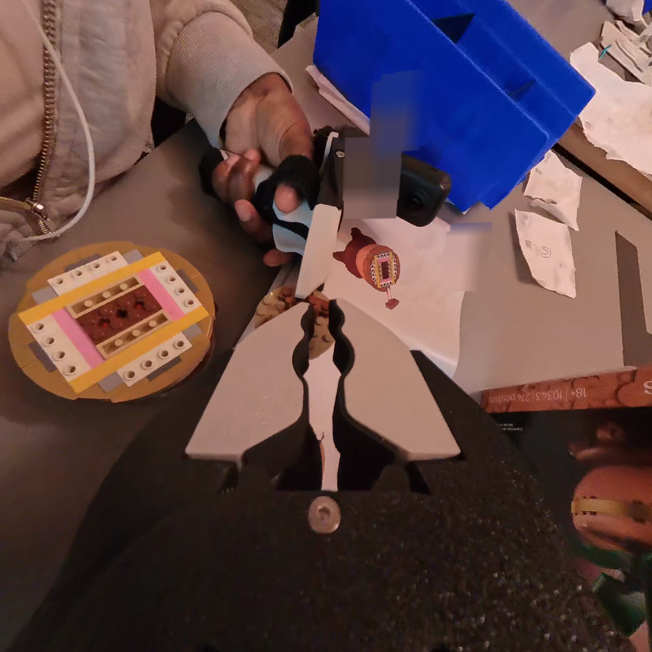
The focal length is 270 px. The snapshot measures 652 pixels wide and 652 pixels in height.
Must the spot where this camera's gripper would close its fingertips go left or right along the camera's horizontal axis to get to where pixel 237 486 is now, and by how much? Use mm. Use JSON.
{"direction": "left", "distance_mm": 17}

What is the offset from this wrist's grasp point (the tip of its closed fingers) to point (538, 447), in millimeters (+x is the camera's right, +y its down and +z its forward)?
(149, 95, 47)

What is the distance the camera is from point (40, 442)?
15.6cm

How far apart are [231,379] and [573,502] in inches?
8.05

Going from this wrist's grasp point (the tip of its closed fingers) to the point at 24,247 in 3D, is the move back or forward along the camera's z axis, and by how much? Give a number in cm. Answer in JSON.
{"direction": "forward", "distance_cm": 4.1}

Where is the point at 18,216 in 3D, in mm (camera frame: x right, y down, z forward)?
(-186, -67, 166)

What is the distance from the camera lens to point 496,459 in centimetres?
6.2

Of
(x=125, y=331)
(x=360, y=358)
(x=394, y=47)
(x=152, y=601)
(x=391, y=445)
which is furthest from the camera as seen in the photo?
(x=394, y=47)

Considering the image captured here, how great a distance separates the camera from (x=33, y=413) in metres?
0.160

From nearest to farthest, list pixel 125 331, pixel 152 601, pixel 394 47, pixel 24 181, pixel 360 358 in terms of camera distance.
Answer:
pixel 152 601, pixel 360 358, pixel 125 331, pixel 24 181, pixel 394 47

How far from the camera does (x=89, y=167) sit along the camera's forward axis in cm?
17.8

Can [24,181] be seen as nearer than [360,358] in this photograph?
No

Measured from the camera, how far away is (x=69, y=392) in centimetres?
11.9

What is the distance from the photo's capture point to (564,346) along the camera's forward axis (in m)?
0.319

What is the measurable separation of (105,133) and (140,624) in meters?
0.243

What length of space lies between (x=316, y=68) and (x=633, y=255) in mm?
554

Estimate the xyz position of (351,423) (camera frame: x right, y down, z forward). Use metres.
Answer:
(0.007, 0.025, 0.069)

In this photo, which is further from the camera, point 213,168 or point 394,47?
point 394,47

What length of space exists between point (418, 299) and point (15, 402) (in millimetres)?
303

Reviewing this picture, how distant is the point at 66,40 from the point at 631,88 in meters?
0.795

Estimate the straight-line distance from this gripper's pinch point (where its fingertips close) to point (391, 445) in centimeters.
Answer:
8.9

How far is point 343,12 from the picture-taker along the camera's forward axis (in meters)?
0.278

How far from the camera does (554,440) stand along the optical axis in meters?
0.183

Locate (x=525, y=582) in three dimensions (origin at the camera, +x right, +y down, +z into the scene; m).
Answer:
(0.030, 0.039, 0.042)

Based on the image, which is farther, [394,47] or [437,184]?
[394,47]

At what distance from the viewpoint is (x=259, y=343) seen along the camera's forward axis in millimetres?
97

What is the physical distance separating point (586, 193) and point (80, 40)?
648 mm
